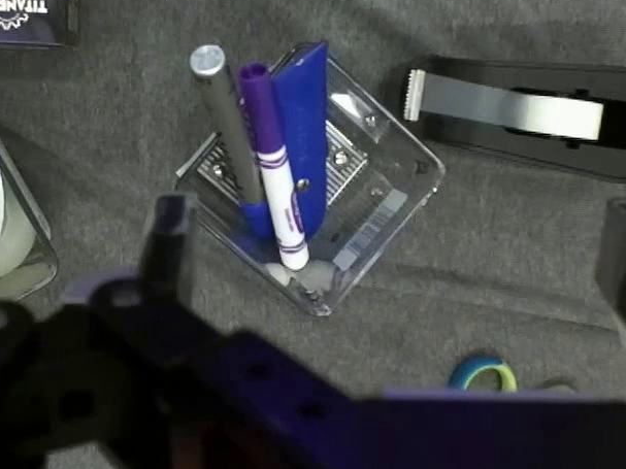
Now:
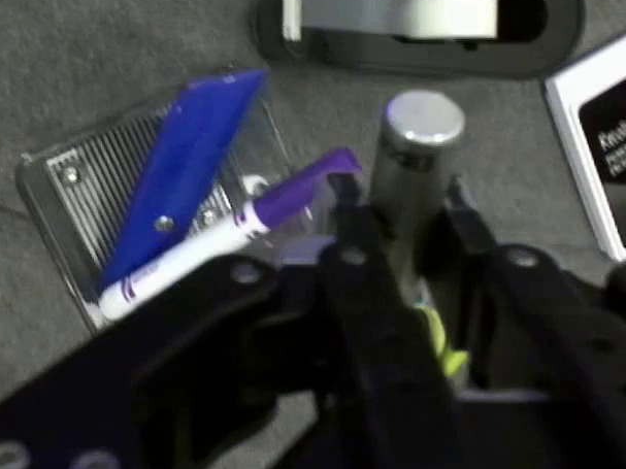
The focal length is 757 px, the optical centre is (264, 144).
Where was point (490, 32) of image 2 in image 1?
[593, 135]
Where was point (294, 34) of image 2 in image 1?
[413, 116]
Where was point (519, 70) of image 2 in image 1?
[618, 173]
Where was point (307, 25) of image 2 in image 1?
[426, 109]
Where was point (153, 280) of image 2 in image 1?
hidden
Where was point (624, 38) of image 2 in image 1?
out of view
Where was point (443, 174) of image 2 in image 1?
moved
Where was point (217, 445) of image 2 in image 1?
on the gripper
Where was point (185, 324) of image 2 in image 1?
on the gripper
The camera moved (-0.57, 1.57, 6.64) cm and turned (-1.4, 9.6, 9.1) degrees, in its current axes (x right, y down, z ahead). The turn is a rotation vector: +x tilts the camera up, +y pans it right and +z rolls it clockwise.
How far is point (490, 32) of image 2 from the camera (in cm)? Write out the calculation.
Match in image 1: (593, 135)
Lens distortion: small
Without the rotation = (593, 135) rotated by (1.4, -9.6, -9.1) degrees = (445, 78)
Disparity in y = 78 - 32 = 46 px
Pixels from centre = 78 - 144 = -66 px
Depth = (focal length · move down - pixels from centre · move ahead) / disparity = (757 · 1.57 - (-66) · 6.64) / 46 = (1188.49 - (-438.24)) / 46 = 1626.73 / 46 = 35.4 cm
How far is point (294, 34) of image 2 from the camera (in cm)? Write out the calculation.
Match in image 1: (413, 116)
Lens distortion: small
Without the rotation = (413, 116) rotated by (1.4, -9.6, -9.1) degrees = (277, 85)
Disparity in y = 85 - 34 = 51 px
Pixels from centre = 85 - 144 = -59 px
Depth = (focal length · move down - pixels from centre · move ahead) / disparity = (757 · 1.57 - (-59) · 6.64) / 51 = (1188.49 - (-391.76)) / 51 = 1580.25 / 51 = 31.0 cm
